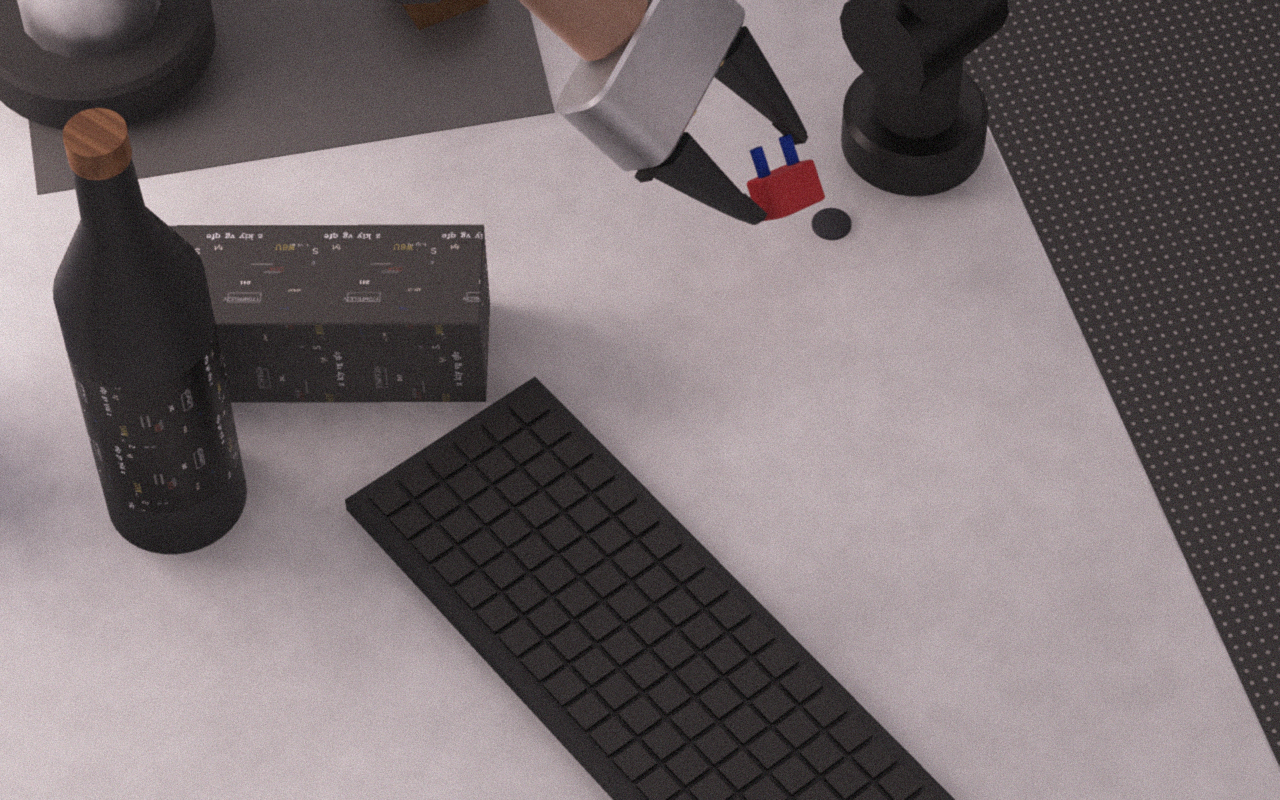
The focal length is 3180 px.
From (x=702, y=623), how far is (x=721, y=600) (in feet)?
0.06

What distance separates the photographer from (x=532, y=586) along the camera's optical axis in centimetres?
167.5

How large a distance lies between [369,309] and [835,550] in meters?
0.28

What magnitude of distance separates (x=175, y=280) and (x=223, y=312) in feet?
0.52

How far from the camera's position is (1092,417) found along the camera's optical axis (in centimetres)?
175.7

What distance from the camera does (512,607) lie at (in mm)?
1671

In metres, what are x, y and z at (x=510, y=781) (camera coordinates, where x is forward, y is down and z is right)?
(1.626, 0.195, -0.066)

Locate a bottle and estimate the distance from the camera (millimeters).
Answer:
(145, 355), 1569 millimeters

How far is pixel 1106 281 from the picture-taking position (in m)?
2.94

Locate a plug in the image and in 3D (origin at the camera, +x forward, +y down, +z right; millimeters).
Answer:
(784, 182), at (1737, -119, 79)

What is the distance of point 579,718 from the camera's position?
162.8 centimetres

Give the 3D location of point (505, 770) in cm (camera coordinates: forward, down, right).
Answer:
(163.0, 19.0, -6.9)

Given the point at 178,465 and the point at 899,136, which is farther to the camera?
the point at 899,136

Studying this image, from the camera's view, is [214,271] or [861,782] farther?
[214,271]

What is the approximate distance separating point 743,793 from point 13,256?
0.55 m

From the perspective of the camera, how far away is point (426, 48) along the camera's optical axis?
1923 mm

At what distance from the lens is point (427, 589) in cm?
168.1

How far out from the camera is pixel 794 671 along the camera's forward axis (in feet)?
5.39
